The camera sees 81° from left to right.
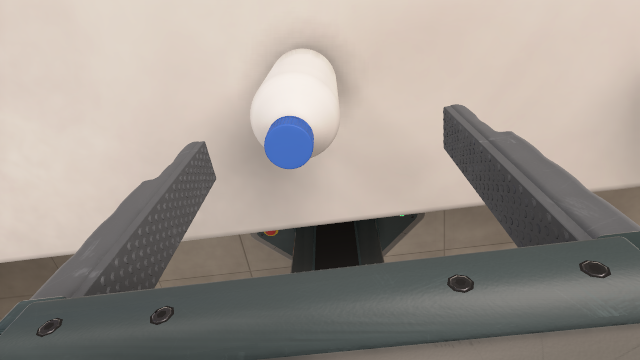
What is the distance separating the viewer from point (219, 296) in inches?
3.04

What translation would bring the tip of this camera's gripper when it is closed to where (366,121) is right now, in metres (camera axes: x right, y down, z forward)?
(0.054, -0.051, 0.249)

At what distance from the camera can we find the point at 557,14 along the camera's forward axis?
1.312 ft

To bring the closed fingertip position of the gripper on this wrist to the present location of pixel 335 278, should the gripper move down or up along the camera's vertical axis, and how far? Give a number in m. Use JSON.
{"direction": "down", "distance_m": 0.040}

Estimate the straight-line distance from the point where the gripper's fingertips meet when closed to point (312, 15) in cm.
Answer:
25.1

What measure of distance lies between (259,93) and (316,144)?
0.061m

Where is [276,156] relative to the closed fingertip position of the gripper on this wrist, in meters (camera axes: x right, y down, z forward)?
(-0.033, 0.003, 0.054)

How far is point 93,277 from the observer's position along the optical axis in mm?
109

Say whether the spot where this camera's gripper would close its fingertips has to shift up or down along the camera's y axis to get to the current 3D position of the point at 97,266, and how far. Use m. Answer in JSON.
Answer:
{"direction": "down", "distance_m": 0.046}

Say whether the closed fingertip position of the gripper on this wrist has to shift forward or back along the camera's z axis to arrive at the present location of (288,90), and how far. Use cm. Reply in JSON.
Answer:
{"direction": "forward", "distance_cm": 8.0}

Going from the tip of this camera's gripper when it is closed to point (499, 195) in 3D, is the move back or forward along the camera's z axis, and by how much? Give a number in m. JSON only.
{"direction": "back", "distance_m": 0.072}

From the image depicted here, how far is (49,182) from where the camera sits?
0.501m

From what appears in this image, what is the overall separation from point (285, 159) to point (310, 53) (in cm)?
17.4

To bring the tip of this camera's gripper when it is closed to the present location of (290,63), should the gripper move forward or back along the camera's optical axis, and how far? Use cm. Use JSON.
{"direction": "forward", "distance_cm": 12.8}

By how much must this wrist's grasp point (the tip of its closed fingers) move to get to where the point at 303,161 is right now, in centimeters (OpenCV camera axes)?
(-1.4, 0.7, 5.5)

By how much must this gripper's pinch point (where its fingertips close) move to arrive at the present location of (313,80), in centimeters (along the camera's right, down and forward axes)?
(-0.8, -5.9, 8.8)

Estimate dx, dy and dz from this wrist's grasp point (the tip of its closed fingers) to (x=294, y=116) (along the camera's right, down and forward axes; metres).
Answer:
(-0.020, -0.025, 0.059)

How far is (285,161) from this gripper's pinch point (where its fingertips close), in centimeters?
6.2

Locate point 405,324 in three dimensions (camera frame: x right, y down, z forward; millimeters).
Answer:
(15, 25, 64)

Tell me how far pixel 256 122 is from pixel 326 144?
6.0cm
